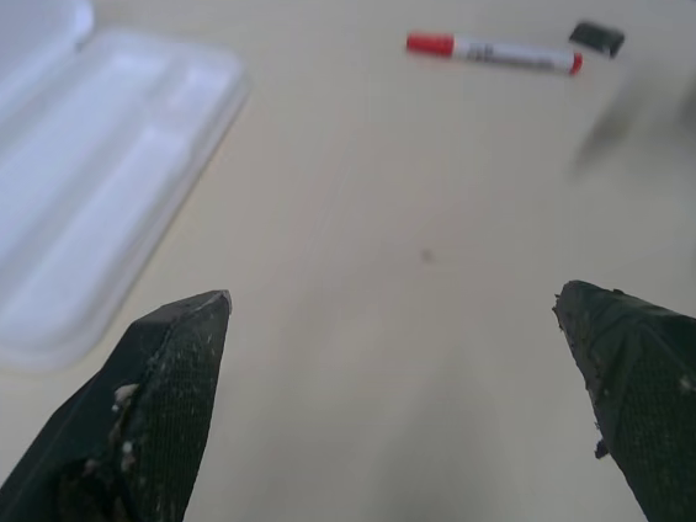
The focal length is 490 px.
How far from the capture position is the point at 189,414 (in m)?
0.077

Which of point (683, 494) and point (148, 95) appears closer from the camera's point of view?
point (683, 494)

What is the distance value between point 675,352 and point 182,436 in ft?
0.242

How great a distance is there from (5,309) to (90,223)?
0.047 m

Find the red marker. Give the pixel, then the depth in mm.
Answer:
(493, 53), 341 mm

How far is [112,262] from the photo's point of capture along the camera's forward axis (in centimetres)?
19.1

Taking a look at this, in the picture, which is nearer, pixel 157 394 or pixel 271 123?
pixel 157 394

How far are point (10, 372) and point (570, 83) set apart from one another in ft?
1.189

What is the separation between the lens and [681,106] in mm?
339

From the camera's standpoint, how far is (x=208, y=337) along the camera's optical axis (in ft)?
0.294

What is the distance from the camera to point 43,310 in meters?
0.175

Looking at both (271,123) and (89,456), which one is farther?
(271,123)

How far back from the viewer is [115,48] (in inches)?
11.36

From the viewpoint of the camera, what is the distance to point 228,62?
29.5 cm

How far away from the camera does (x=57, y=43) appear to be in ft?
0.930

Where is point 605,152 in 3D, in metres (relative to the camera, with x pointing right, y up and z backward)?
(0.154, 0.065, -0.286)

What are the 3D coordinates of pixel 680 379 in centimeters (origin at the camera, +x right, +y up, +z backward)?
(4.6, -1.6, -6.5)

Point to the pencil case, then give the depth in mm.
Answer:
[74, 186], 215 mm

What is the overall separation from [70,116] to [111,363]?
0.224 meters
